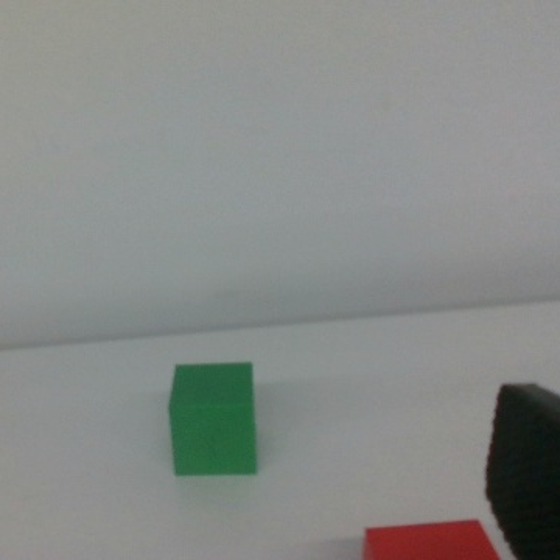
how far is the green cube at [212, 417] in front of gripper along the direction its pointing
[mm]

248 mm.

